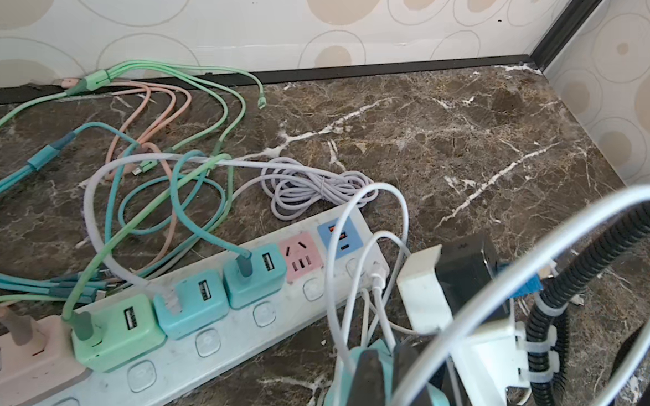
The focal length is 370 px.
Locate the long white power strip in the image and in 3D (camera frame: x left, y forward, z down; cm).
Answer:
(216,360), at (7.4, 29.7, 10.4)

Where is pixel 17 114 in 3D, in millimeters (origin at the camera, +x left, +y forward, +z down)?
(279, 389, -80)

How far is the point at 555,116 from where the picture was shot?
21.35 inches

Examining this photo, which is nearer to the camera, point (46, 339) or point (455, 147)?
point (46, 339)

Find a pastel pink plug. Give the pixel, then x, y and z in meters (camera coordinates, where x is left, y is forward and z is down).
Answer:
(14, 368), at (0.160, 0.237, 0.079)

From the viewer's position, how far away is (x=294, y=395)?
1.054ft

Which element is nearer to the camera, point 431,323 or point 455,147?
point 431,323

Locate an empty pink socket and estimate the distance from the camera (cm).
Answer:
(302,264), 33.7 cm

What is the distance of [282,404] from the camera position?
31.8cm

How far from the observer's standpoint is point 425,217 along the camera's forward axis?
415 millimetres

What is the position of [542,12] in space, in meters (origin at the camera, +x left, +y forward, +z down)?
(-0.375, 0.560, -0.308)

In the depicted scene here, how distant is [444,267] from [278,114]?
327 millimetres

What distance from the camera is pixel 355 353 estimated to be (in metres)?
0.250

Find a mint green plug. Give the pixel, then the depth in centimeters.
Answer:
[118,332], 25.3 centimeters

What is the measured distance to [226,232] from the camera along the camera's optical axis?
0.372 m

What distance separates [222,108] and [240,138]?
0.141ft

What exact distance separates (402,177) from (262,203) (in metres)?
0.162

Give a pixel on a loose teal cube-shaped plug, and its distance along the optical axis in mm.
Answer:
[369,359], 90 mm

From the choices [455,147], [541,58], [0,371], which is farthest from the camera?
[541,58]

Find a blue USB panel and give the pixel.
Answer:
[341,243]

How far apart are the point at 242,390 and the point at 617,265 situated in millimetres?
452

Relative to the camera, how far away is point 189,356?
295mm

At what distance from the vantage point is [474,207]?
43.3 cm
